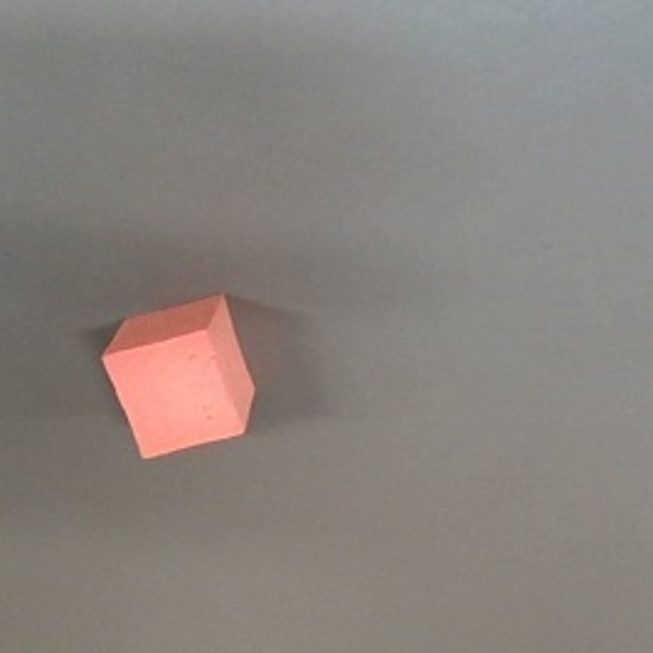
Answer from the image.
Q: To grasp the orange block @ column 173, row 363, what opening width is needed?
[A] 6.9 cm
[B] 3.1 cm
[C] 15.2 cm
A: A
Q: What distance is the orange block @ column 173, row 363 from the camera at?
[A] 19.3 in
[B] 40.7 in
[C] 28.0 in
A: A
